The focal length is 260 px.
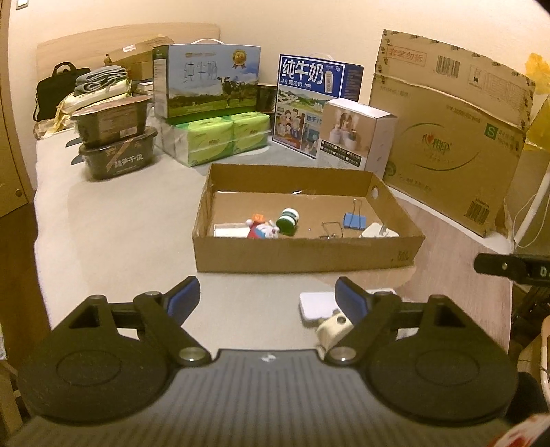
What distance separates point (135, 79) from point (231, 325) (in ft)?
4.361

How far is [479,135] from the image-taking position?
0.380m

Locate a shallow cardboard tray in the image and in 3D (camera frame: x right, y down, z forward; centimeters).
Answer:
(303, 254), at (4.3, 4.7, 32.1)

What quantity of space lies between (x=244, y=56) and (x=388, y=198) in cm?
49.8

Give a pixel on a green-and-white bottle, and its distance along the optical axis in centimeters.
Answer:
[288, 220], 39.2 centimeters

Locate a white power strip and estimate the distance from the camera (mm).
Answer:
(318, 306), 277 mm

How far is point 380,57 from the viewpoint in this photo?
1.579 ft

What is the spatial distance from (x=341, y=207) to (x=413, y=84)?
0.335 metres

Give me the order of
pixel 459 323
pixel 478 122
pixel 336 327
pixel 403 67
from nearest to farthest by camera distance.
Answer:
1. pixel 459 323
2. pixel 336 327
3. pixel 478 122
4. pixel 403 67

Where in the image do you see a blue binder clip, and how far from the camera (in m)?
(354, 220), 0.433 m

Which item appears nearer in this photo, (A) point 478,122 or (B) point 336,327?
(B) point 336,327

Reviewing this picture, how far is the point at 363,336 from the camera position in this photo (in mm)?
68

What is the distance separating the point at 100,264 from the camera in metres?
0.313

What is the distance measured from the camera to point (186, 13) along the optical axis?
4.203ft

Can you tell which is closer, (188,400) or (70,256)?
(188,400)

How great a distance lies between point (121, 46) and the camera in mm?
1084

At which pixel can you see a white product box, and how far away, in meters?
[358,132], 0.477 meters

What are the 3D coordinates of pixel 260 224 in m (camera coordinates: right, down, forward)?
(-0.012, 0.009, 0.350)

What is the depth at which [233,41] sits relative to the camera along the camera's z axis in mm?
1512

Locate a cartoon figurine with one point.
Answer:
(263,231)

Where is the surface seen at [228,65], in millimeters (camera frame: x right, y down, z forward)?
(-102, -384, 561)

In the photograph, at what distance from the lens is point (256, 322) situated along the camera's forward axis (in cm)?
27.7

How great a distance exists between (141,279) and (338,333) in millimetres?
253
